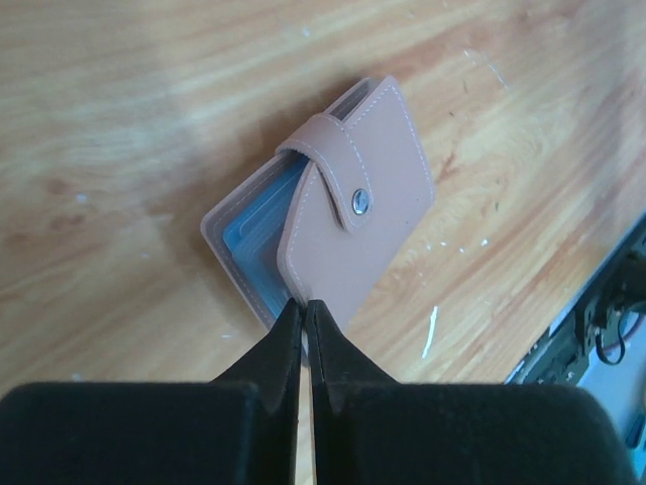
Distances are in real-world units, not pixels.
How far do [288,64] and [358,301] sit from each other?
0.322ft

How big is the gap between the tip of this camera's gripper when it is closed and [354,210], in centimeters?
4.0

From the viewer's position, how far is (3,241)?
12.2cm

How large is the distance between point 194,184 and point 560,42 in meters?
0.283

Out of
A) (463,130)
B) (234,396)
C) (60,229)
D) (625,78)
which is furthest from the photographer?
(625,78)

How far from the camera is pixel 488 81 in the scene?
259 millimetres

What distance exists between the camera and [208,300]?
0.555 ft

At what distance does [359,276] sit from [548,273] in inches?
10.34

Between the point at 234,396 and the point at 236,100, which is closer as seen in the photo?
the point at 234,396

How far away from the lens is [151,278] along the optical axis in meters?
0.153

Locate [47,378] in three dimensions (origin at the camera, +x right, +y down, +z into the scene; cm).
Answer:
(-8.9, 4.4, 13.7)

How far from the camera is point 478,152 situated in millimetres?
268

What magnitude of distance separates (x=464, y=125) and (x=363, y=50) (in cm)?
8.9

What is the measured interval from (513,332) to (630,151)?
24.0 centimetres

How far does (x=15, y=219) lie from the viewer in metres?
0.123

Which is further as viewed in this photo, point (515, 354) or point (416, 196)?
point (515, 354)

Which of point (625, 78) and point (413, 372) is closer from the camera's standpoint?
point (413, 372)

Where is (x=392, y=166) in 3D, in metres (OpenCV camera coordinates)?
(0.029, -0.032, 0.186)

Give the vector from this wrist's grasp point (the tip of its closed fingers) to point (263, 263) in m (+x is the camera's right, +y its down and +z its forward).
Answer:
(-0.015, -0.013, 0.004)

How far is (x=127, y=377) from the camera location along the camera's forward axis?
0.154 m

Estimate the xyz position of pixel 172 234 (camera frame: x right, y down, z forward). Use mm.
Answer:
(-54, -3, 154)

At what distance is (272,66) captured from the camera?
16.6cm

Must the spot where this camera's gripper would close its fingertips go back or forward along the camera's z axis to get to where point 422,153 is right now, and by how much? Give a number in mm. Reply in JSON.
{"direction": "forward", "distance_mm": 53}

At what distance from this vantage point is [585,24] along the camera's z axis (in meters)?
0.323

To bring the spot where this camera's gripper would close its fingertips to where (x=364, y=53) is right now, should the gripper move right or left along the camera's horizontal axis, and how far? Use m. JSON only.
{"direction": "right", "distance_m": 0.024}

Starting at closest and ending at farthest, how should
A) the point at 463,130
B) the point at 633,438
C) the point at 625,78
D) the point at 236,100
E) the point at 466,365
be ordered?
the point at 236,100 < the point at 463,130 < the point at 466,365 < the point at 625,78 < the point at 633,438

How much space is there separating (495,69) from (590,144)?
170 millimetres
